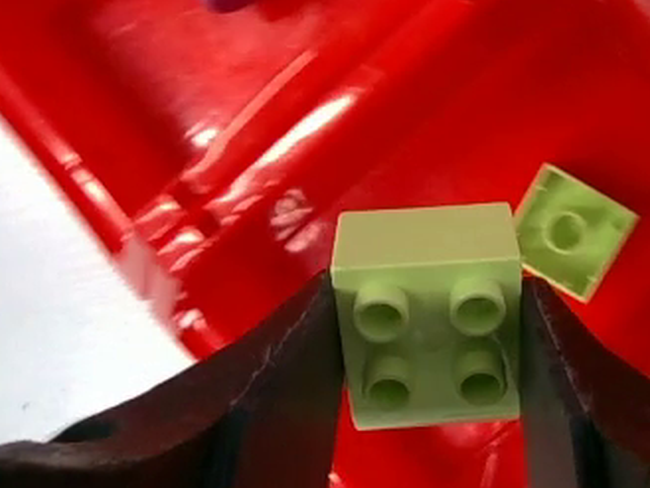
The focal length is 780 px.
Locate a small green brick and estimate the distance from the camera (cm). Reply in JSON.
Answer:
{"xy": [571, 232], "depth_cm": 22.7}

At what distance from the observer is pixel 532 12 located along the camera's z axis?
0.666 ft

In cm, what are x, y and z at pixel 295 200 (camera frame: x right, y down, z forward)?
(-0.8, -1.2, 22.2)

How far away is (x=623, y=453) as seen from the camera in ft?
0.212

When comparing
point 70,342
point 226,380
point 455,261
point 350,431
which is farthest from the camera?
point 70,342

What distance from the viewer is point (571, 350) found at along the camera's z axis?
10.1 cm

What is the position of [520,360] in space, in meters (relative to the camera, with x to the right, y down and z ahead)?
(0.035, 0.021, 0.139)

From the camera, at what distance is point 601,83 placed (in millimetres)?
236

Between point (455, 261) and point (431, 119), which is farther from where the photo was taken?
point (431, 119)

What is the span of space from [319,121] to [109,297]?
5.62 inches

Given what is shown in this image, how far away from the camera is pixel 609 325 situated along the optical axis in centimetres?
24.5

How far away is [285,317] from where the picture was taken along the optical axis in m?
0.123

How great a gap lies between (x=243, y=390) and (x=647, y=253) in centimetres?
18.3

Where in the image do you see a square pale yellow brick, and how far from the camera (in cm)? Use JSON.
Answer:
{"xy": [429, 321], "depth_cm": 13.4}

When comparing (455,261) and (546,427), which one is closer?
(546,427)

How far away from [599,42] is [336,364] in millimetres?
153

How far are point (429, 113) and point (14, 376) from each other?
18.8 centimetres

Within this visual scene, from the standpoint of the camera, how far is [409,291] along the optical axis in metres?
0.132

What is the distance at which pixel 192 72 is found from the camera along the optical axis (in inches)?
10.99
